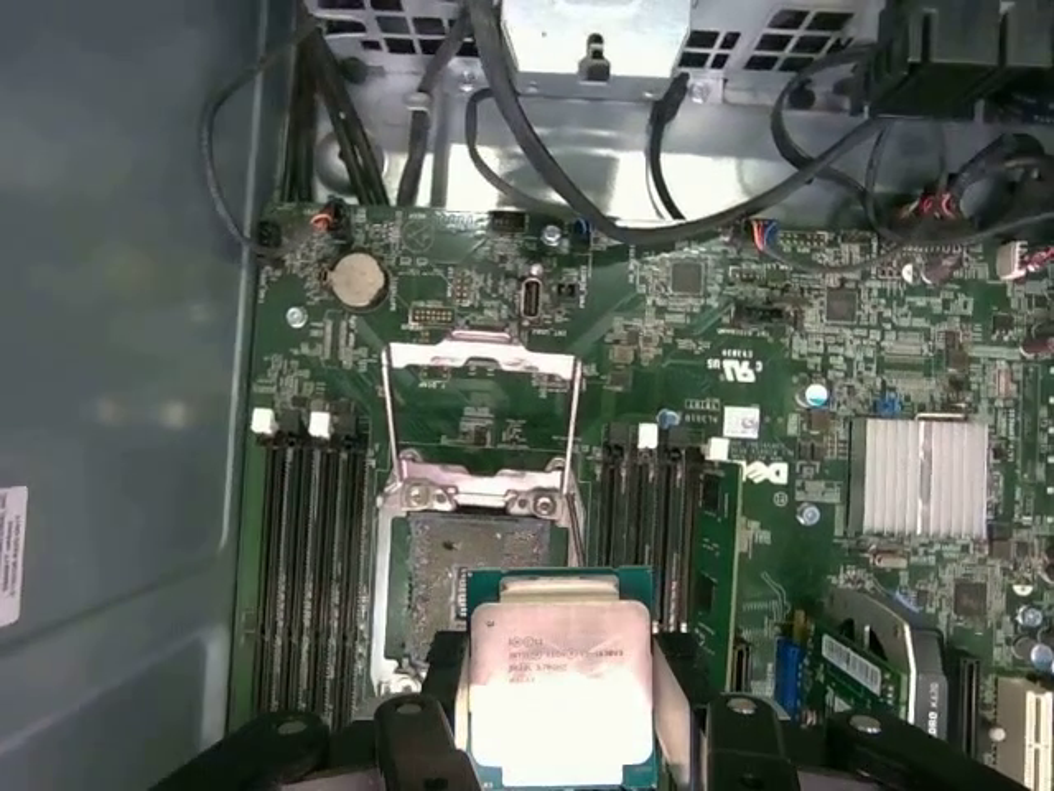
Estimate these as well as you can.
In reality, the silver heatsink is 4.6 centimetres wide.
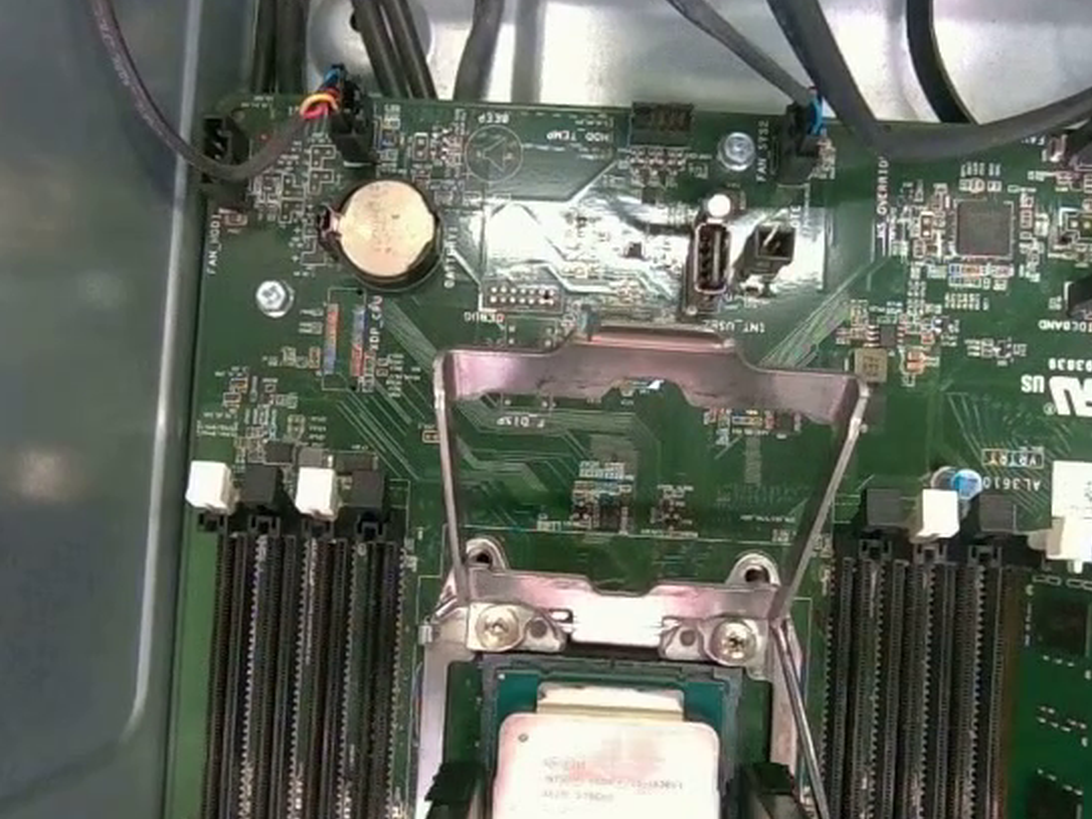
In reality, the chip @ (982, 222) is 1.2 centimetres wide.
